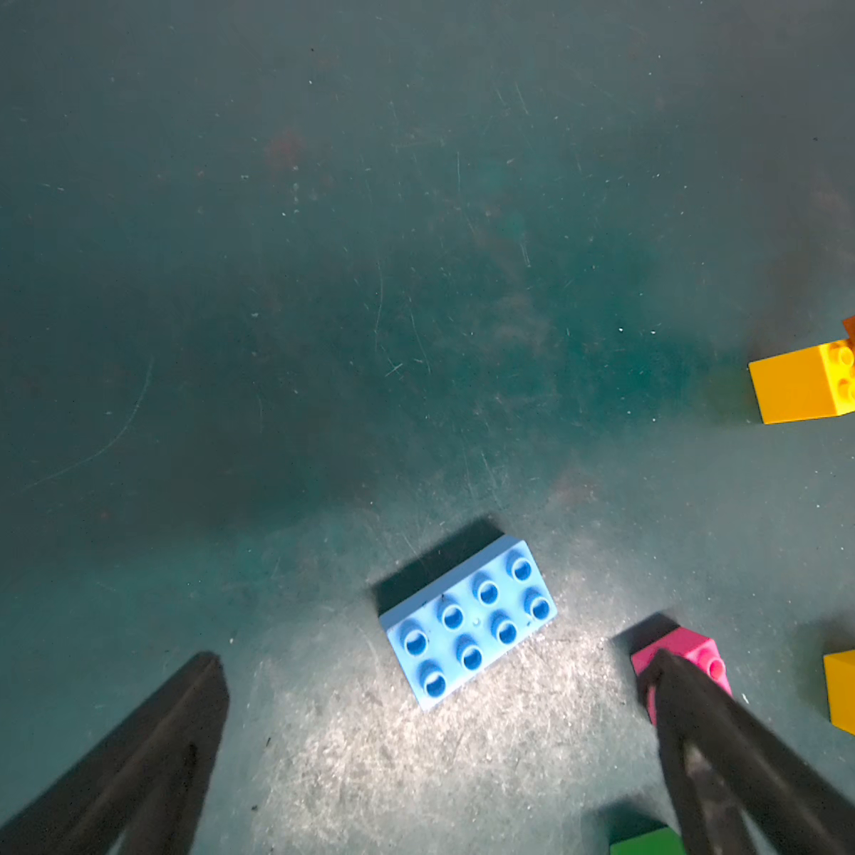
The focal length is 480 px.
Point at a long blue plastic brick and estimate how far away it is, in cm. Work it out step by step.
Location: (470, 615)
Endpoints: (401, 664), (539, 574)
Size in the image = √((539 − 401)² + (664 − 574)²) = 165 px
Actual size ≈ 6.1 cm
Depth = focal length × actual size / size in the image = 480 × 6.1 / 165 = 17.7 cm
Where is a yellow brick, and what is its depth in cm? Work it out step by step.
Location: (808, 384)
Endpoints: (810, 348), (827, 416)
Size in the image = √((827 − 810)² + (416 − 348)²) = 70 px
Actual size ≈ 3.0 cm
Depth = focal length × actual size / size in the image = 480 × 3.0 / 70 = 20.6 cm
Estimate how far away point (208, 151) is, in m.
0.19
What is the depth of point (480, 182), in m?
0.22
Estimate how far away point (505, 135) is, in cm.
22.9
